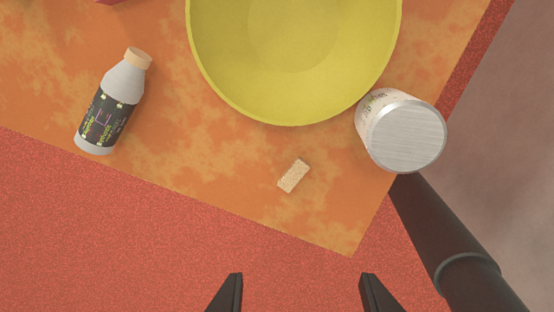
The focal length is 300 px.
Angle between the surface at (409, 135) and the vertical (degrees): 90 degrees
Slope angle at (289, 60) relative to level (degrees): 0 degrees
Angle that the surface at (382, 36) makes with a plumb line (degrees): 35 degrees
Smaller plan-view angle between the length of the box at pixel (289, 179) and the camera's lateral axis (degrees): 54 degrees
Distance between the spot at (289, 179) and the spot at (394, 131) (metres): 0.172 metres
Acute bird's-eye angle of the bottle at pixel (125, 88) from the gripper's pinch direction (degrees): 54 degrees
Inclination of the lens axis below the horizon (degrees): 70 degrees
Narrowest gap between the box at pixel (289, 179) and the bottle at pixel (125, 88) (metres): 0.217 metres
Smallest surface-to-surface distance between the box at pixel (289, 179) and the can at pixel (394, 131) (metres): 0.077 metres
